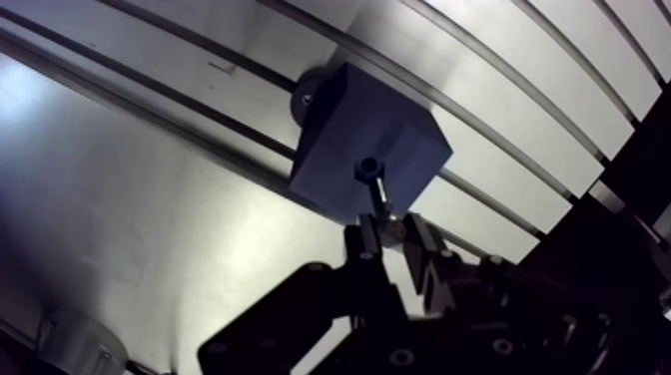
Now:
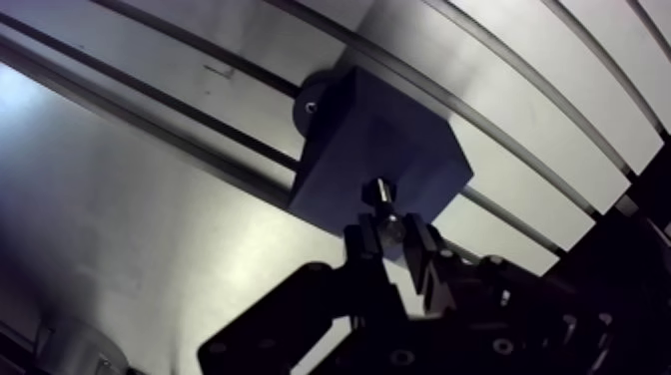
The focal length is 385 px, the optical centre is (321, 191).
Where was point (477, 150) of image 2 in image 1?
[457, 136]
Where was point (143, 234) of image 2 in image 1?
[146, 222]
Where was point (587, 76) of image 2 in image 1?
[557, 68]
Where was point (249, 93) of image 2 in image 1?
[248, 87]
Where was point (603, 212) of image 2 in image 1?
[579, 196]
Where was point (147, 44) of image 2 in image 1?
[155, 42]
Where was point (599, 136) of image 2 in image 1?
[571, 123]
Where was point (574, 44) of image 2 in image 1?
[544, 39]
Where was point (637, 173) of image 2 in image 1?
[610, 158]
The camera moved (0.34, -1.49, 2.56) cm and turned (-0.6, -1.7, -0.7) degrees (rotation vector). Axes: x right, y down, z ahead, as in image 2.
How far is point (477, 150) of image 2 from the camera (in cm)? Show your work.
In image 1: (457, 136)
Lens distortion: too large to triangulate
Estimated depth ≈ 25.8 cm
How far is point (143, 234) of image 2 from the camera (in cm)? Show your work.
In image 1: (146, 222)
Lens distortion: too large to triangulate
Estimated depth ≈ 31.7 cm
